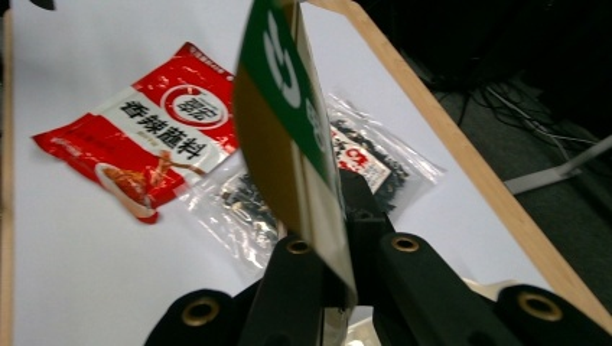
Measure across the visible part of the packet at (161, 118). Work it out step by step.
Physical size ~ 20.8 cm
Edge pixels: (92, 180), (220, 67)
Size in the image = sqrt((220 - 92)**2 + (180 - 67)**2) = 171 px
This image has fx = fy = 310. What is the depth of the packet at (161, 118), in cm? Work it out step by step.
Depth = focal length * physical size / size in the image = 310 * 20.8 / 171 = 37.7 cm
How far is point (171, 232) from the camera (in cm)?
30.4
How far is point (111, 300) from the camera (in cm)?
26.3
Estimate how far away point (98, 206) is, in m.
0.302
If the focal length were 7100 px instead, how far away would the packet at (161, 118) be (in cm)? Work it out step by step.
Depth = focal length * physical size / size in the image = 7100 * 20.8 / 171 = 863.6 cm
